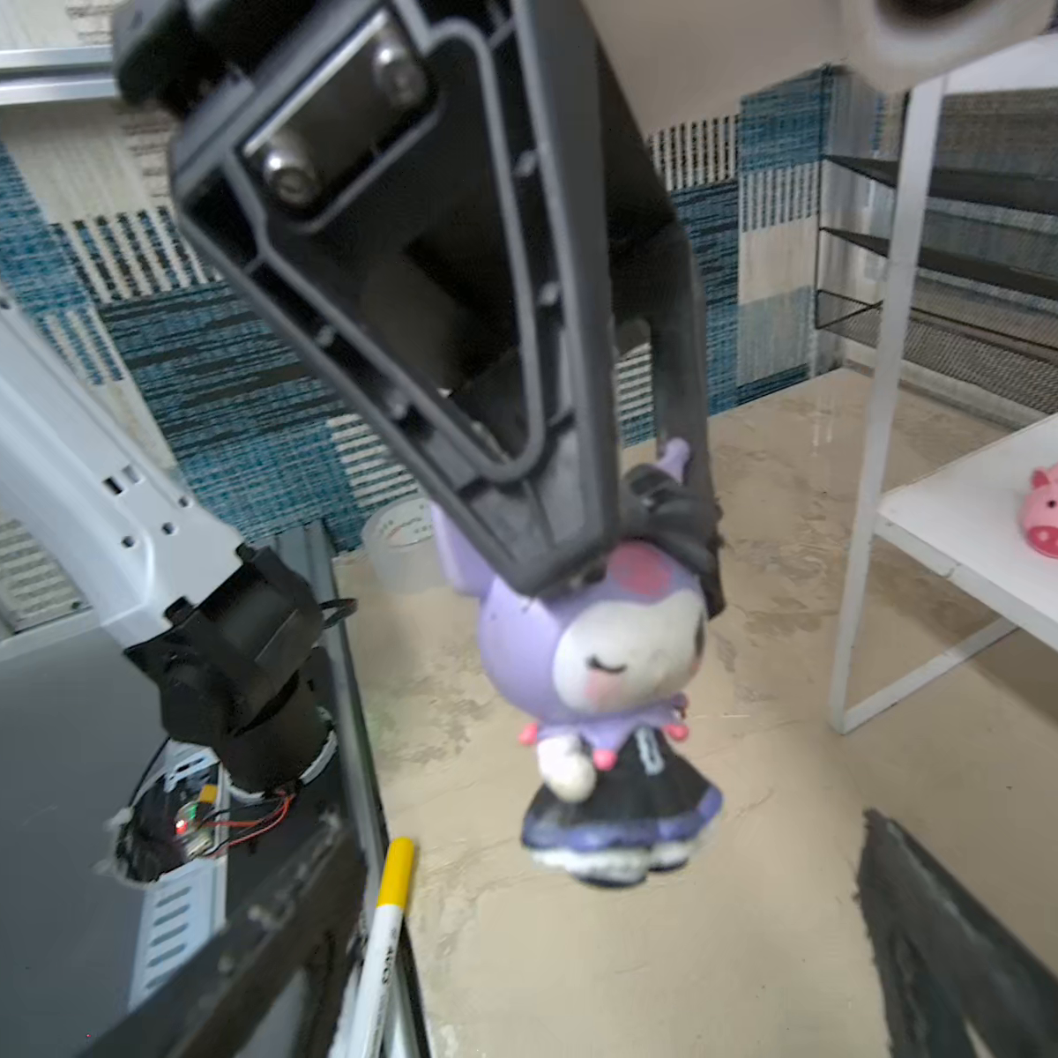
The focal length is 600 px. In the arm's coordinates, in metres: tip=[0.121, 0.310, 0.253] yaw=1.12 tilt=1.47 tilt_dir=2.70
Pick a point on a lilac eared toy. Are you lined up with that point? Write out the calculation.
Lilac eared toy: at (595, 655)
Where the gripper would land if it went straight down: (606, 861)
Offset right in the image: about 0.003 m
Offset up in the image: about 0.005 m
Image right, in the arm's axes = (cos(yaw), sin(yaw)) = (cos(1.12), sin(1.12)) = (0.436, 0.900)
Image up, in the arm's axes = (-sin(yaw), cos(yaw)) = (-0.900, 0.436)
Move = offset right * image right + offset up * image up = 0.003 * (0.436, 0.900) + 0.005 * (-0.900, 0.436) = (-0.003, 0.005) m
Target = tip + move = (0.121, 0.310) + (-0.003, 0.005) = (0.118, 0.315) m
Length of the move = sqrt((-0.003)^2 + 0.005^2) = 0.006 m
Lined up (within 0.02 m)? 0.006 < 0.02, so yes
